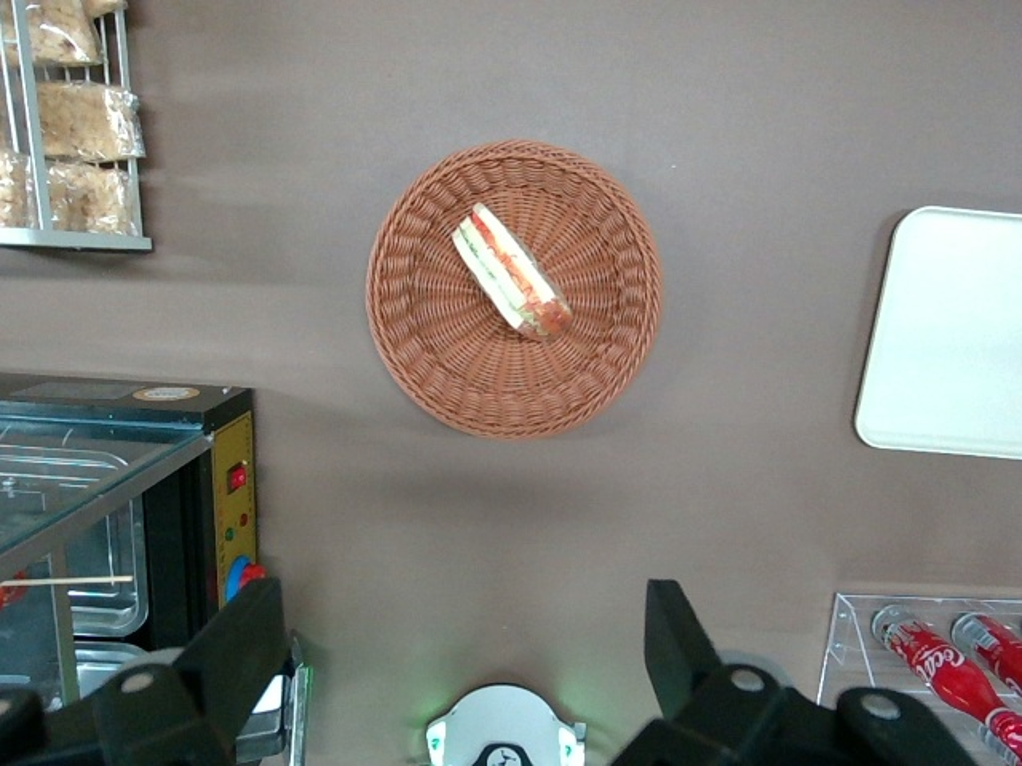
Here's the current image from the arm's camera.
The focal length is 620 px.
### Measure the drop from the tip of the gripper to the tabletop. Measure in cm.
53

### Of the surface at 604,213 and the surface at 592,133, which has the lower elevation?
surface at 592,133

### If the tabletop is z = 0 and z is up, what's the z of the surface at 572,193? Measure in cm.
3

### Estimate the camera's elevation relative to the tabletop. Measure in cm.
67

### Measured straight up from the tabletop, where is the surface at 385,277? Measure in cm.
4

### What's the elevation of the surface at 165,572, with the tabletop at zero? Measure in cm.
13

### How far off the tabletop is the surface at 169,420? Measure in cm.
13

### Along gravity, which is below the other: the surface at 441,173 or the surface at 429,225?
surface at 429,225

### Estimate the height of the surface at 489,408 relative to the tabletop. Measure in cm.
3

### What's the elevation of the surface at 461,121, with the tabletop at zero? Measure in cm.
0

